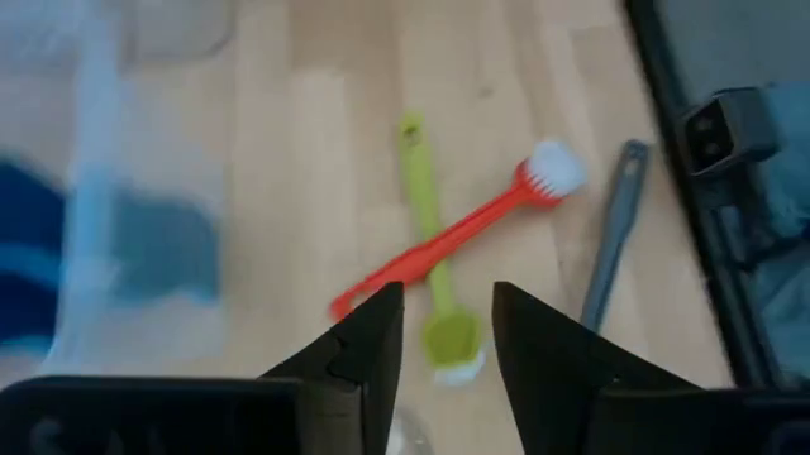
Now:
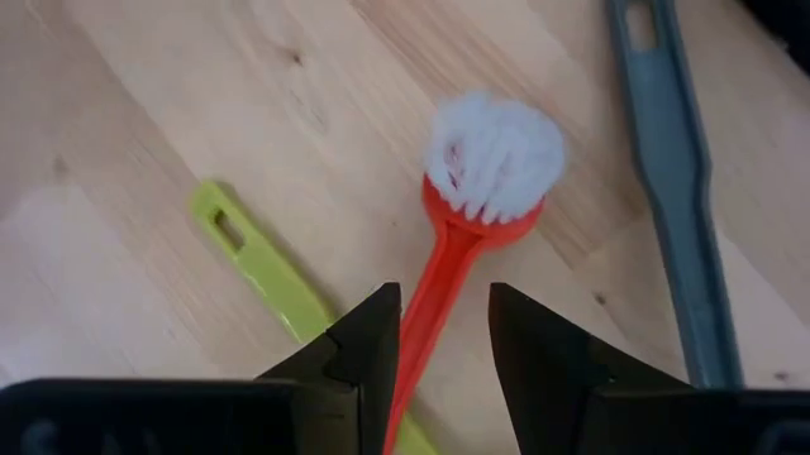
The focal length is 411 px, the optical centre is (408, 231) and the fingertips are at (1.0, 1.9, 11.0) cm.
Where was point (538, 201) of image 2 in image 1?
[562, 196]
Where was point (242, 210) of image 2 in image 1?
[425, 132]
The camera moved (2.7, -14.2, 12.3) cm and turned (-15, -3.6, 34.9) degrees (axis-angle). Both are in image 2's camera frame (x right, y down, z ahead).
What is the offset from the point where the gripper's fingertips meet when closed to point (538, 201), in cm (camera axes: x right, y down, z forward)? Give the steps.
Match in image 1: (562, 196)
Lens distortion: small
Corrected for the turn = (562, 196) rotated by (15, 3.6, -34.9) degrees = (518, -16)
Parallax in y = -16 - 201 = -217 px
Pixels from centre = -16 - 231 = -247 px
Depth = (focal length · move down - pixels from centre · move ahead) / parallax = (411 · (-14.2) - (-247) · 12.3) / (-217) = (-5836.2 - (-3038.1)) / (-217) = -2798.1 / (-217) = 12.9 cm
Right of the camera = (x - centre x) · depth / focal length = (538 - 408) · 12.9 / 411 = 4.1 cm
Down from the camera = (y - centre y) · depth / focal length = (201 - 231) · 12.9 / 411 = -0.9 cm
From the fingertips = (right, down, depth) - fingertips = (4.1, -0.9, 12.9) - (1.0, 1.9, 11.0) = (3.1, -2.8, 1.9) cm
Between the fingers? no
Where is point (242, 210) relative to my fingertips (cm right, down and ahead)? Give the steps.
Match in image 1: (425, 132)
Lens distortion: small
Corrected for the turn = (425, 132) rotated by (15, 3.6, -34.9) degrees = (352, 16)
Parallax in y = 16 - 210 = -194 px
Pixels from centre = 16 - 231 = -215 px
Depth = (focal length · move down - pixels from centre · move ahead) / parallax = (411 · (-14.2) - (-215) · 12.3) / (-194) = (-5836.2 - (-2644.5)) / (-194) = -3191.7 / (-194) = 16.5 cm
Right of the camera = (x - centre x) · depth / focal length = (242 - 408) · 16.5 / 411 = -6.7 cm
Down from the camera = (y - centre y) · depth / focal length = (210 - 231) · 16.5 / 411 = -0.8 cm
From the fingertips = (right, down, depth) - fingertips = (-6.7, -0.8, 16.5) - (1.0, 1.9, 11.0) = (-7.7, -2.7, 5.5) cm
Between the fingers? no
